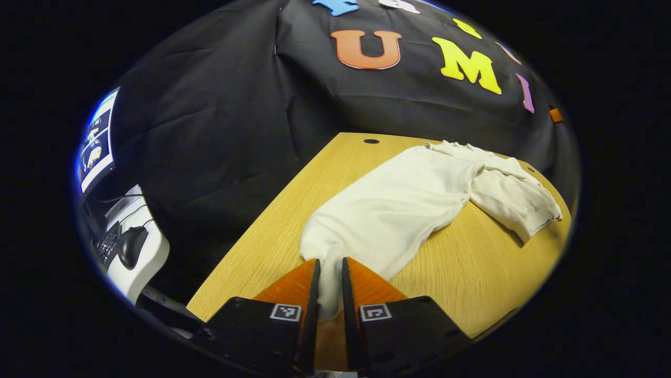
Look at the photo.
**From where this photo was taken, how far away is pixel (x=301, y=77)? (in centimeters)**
about 53.2 centimeters

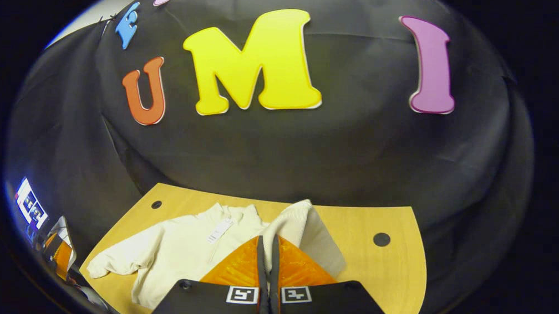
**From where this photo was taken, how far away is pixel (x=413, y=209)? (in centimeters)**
about 46.7 centimeters

